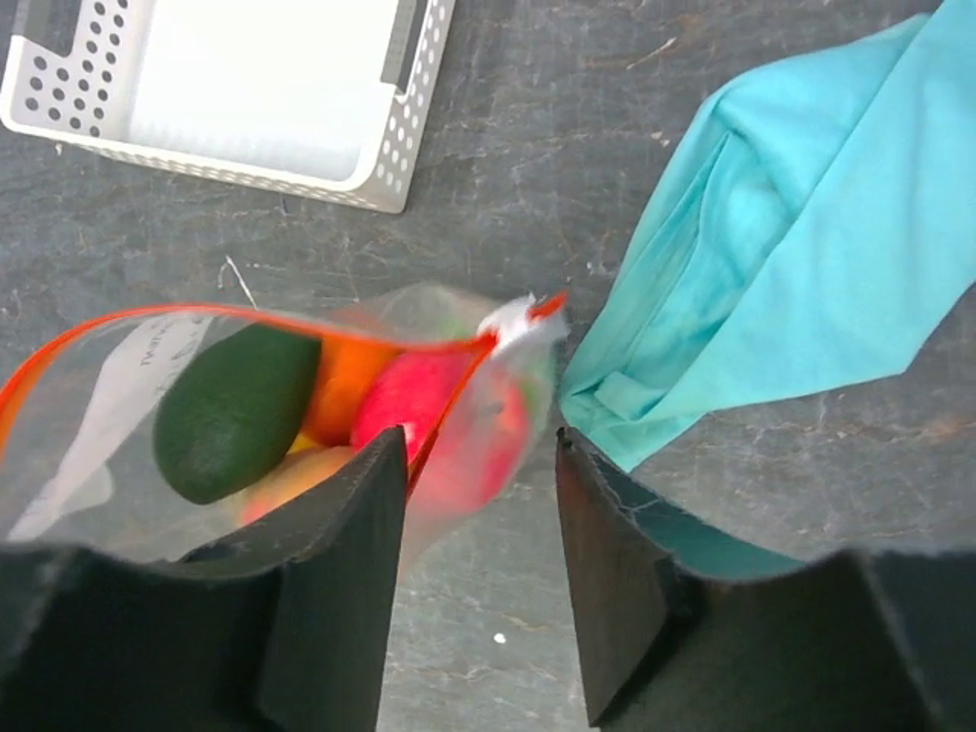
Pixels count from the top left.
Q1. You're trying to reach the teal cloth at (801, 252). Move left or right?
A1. right

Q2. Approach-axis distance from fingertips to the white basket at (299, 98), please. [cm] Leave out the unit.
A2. 35.1

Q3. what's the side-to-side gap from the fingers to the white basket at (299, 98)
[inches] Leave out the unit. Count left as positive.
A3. 5.4

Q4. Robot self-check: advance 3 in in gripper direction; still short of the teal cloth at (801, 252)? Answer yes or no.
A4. yes

